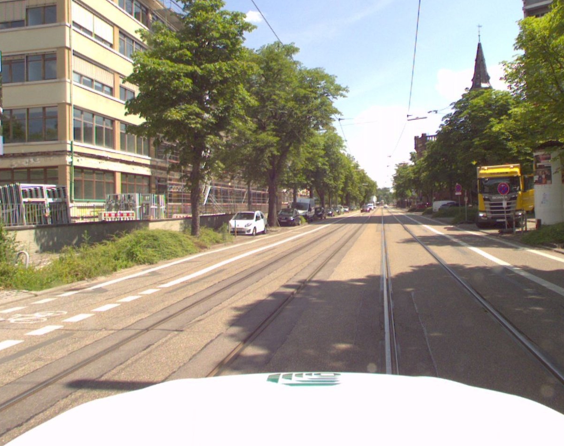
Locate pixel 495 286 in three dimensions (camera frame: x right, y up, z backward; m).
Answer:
(3.89, -1.13, -8.21)

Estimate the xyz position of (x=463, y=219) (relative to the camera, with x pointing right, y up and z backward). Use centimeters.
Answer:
(1373, 28, -3407)

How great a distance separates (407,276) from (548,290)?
8.78 feet

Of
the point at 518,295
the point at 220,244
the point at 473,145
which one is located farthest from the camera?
the point at 473,145

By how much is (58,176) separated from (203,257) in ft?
69.3

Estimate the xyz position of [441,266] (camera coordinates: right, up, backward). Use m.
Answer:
(3.94, -1.03, -11.16)

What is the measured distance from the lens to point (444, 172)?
60.4 metres

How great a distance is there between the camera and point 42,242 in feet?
54.6

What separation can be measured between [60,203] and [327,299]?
15.9 m

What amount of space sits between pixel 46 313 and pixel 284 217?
3071 centimetres

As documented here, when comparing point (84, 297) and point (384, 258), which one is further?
point (384, 258)

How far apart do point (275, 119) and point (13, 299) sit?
25.7m

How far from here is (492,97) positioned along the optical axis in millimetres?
33950

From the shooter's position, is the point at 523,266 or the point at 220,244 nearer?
the point at 523,266

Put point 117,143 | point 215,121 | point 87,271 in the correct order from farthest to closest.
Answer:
point 117,143 → point 215,121 → point 87,271

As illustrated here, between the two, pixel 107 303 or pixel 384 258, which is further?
pixel 384 258

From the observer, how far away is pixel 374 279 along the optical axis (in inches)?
362

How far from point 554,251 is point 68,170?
29357 mm

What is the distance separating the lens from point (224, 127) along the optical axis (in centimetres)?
1928

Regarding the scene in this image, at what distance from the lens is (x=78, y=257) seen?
12601 millimetres

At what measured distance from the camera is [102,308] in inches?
299

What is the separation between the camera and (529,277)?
925 cm

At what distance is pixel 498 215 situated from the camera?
25.9 metres
